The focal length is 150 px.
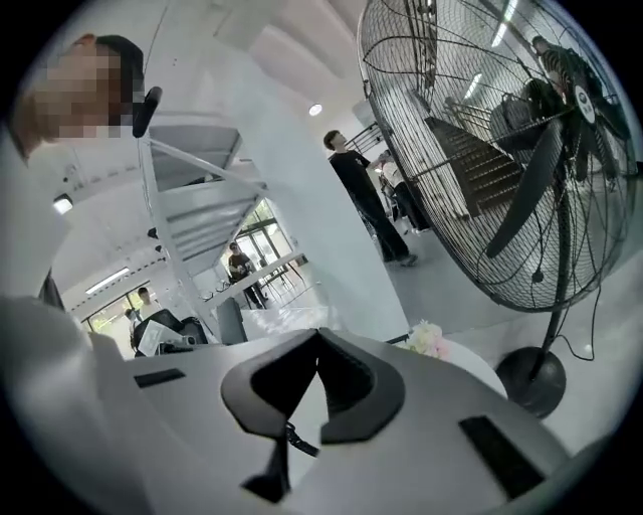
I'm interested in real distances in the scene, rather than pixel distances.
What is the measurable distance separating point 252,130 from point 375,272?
2.785 feet

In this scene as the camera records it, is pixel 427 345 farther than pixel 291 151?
No

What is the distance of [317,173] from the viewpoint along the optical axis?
556 mm

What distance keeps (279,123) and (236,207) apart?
567mm

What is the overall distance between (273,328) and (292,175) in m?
1.003

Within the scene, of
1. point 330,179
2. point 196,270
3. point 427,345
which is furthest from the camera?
point 196,270

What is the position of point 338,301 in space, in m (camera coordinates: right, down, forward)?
(0.072, 0.205, 0.665)

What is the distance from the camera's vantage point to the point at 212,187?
1.714ft

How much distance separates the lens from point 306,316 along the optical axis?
3.104ft

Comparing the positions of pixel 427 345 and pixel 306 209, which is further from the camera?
pixel 306 209

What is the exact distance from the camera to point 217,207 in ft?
2.342

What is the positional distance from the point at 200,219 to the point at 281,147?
59.8 cm

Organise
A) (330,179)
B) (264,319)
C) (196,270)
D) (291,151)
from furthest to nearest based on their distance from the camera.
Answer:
(196,270) → (264,319) → (330,179) → (291,151)

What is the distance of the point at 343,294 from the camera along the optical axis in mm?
636

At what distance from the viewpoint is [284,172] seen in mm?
550

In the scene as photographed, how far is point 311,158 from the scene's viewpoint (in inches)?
21.81

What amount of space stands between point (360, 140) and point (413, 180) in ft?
19.269

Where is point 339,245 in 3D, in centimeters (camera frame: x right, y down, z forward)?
(6.3, -3.7, 56.0)

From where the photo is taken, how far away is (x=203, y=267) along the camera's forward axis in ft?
5.364

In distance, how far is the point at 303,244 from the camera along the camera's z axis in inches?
25.22

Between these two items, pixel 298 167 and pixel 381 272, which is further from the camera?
pixel 381 272

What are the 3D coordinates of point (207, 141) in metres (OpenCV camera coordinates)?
(-0.675, -0.675, 0.637)

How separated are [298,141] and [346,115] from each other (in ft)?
18.469
